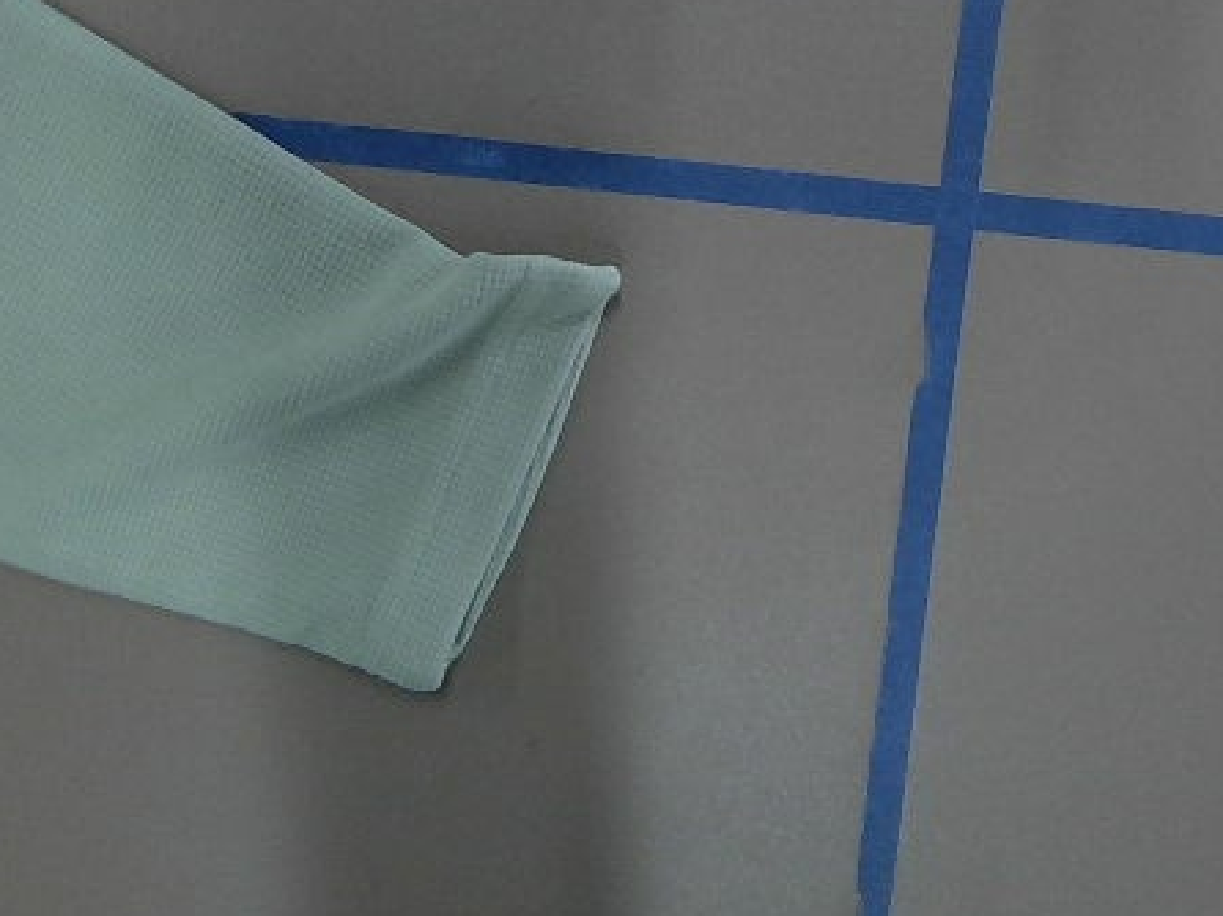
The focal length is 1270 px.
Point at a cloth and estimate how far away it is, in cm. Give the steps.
Position in the image: (196, 385)
Edge pixels: (33, 569), (250, 129)
Size in pixels = √((250 - 33)² + (569 - 129)²) = 491 px
Real size ≈ 12.9 cm
Depth = focal length × real size / size in pixels = 1270 × 12.9 / 491 = 33.4 cm
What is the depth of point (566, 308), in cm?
31.9
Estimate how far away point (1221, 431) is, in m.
0.325
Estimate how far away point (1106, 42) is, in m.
0.317
